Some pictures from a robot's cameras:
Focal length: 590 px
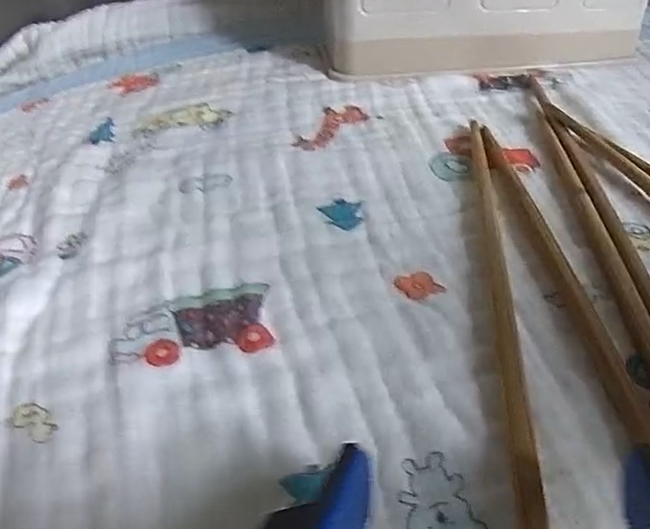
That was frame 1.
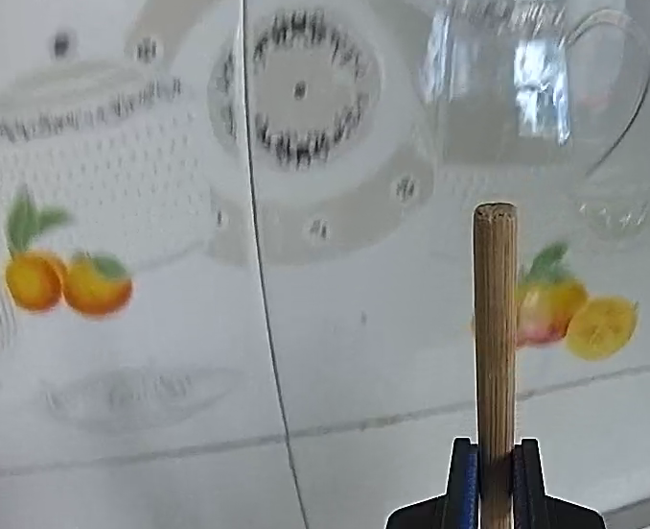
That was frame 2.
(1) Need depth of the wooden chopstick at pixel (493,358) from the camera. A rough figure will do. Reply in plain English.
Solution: 4 inches, roughly.
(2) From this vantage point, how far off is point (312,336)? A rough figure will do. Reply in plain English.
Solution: That's 11 inches.
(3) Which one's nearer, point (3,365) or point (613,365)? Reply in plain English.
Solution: Point (3,365), I think.
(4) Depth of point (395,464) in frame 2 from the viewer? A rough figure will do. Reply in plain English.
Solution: Point (395,464) in frame 2 sits about 12 inches away.
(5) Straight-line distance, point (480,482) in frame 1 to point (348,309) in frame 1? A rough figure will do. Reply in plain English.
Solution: About 3 inches apart.
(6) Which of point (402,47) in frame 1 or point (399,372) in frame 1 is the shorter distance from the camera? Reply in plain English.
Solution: Point (399,372) in frame 1 sits closer.
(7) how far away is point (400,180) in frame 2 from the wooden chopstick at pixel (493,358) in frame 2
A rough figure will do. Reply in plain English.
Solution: My estimate is 7 inches.
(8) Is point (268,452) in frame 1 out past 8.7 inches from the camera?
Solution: no
